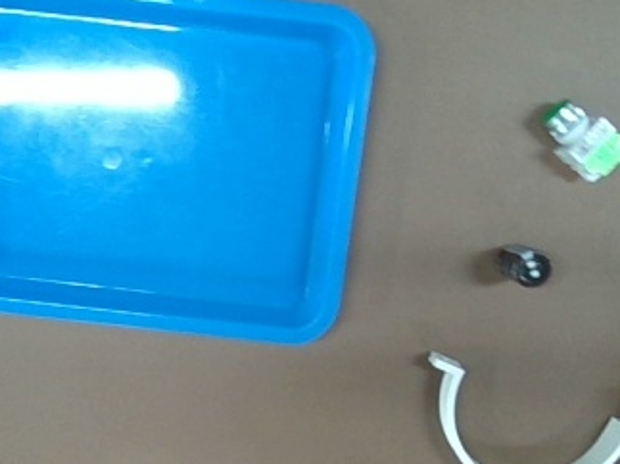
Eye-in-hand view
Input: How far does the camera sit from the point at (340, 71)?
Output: Depth: 0.602 m.
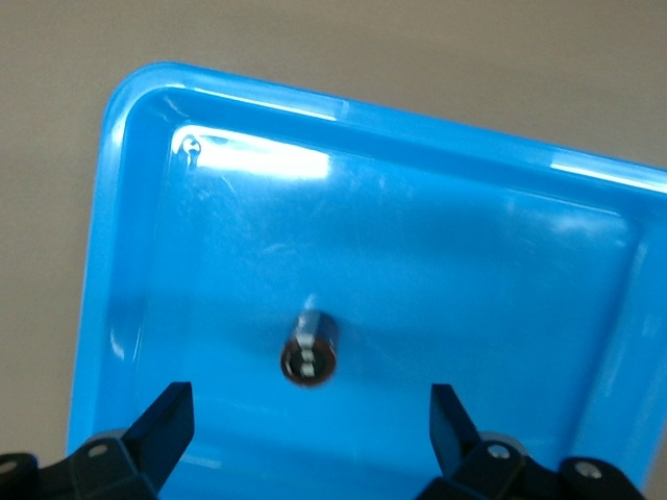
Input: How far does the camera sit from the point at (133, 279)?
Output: Depth: 0.236 m.
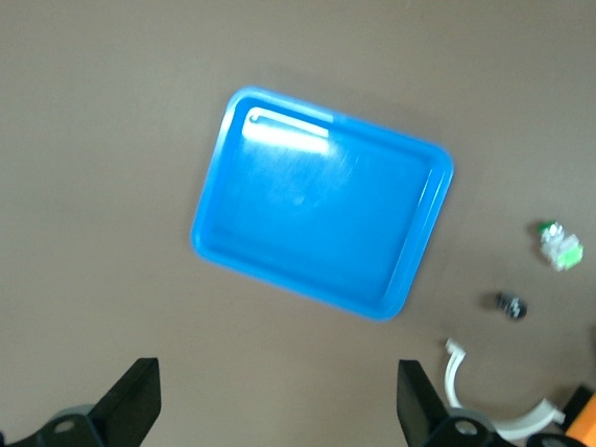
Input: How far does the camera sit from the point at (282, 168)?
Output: Depth: 0.611 m.
